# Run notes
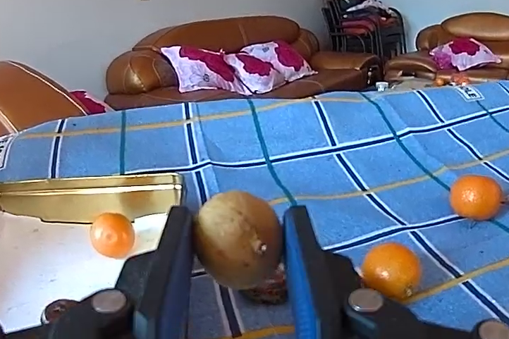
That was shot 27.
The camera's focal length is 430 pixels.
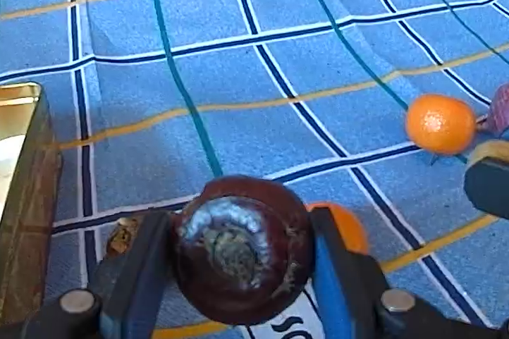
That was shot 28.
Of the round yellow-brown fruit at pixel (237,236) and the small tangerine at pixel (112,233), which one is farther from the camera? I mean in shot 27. the small tangerine
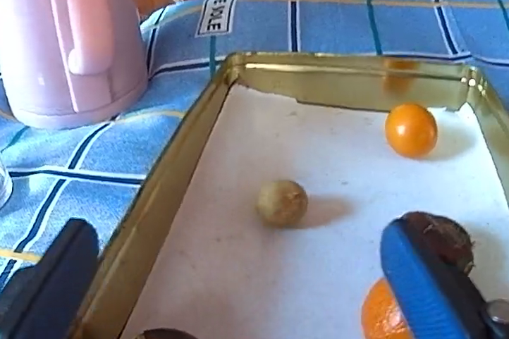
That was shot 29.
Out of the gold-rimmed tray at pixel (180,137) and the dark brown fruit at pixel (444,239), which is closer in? The dark brown fruit is nearer the lens.
